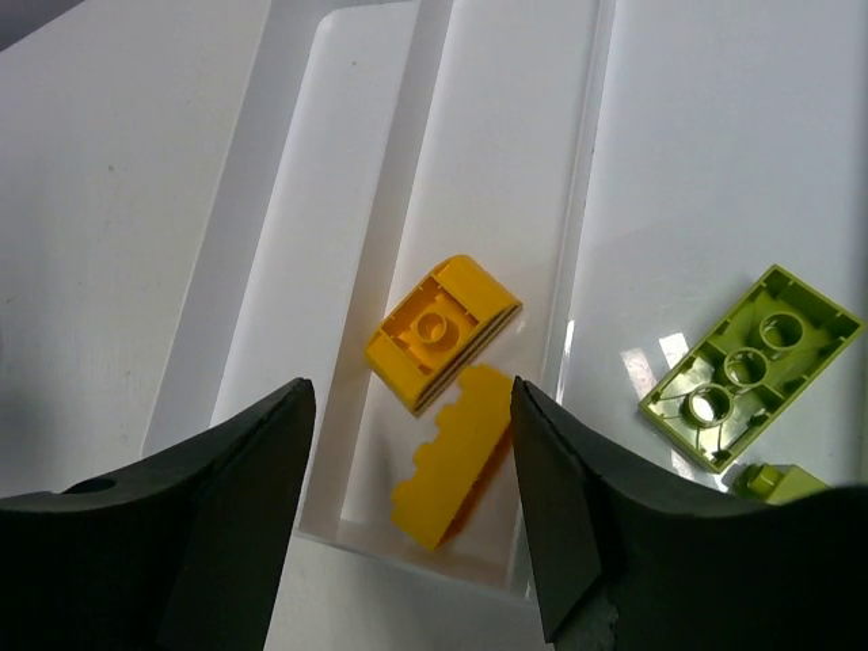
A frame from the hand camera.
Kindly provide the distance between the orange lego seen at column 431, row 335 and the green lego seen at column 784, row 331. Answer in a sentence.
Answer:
My estimate is 12.1 centimetres.
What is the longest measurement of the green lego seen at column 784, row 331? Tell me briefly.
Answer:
6.4 centimetres end to end.
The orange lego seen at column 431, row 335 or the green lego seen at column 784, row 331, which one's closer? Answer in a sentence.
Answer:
I'd say the green lego.
